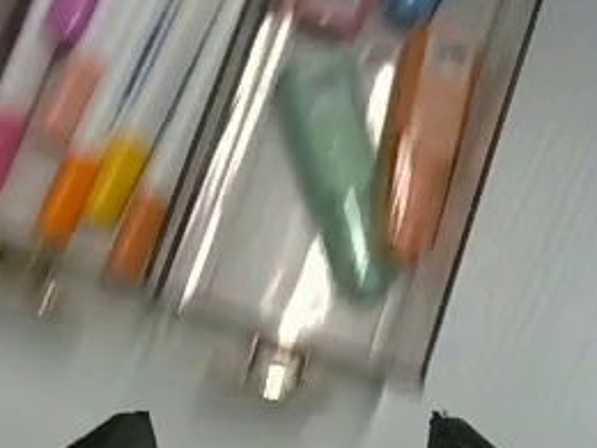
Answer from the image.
Q1. Tell me which of point (x=24, y=265) and point (x=556, y=182) sits nearer to the lens.
1) point (x=24, y=265) 2) point (x=556, y=182)
A1. 1

Q2. How far off is the containers @ (x=510, y=72) from whoever took this picture?
1) 221.3 cm 2) 33.2 cm 3) 62.5 cm 4) 117.6 cm
A2. 2

Q3. From the containers @ (x=510, y=72), how far is the pens @ (x=79, y=3)?
1) 8.0 cm 2) 15.2 cm
A3. 2

Q4. How far into the scene is the pens @ (x=79, y=3), counting from the camera?
1) 20.7 cm 2) 30.8 cm
A4. 2

Q5. Work out how far point (x=221, y=106) is from the camera's viewpoint.
1) 69.6 cm 2) 47.0 cm 3) 31.7 cm
A5. 3

Q6. Estimate the distance that separates point (x=150, y=60) and point (x=239, y=325).
1) 19.9 cm 2) 9.4 cm 3) 4.4 cm 4) 42.1 cm
A6. 2

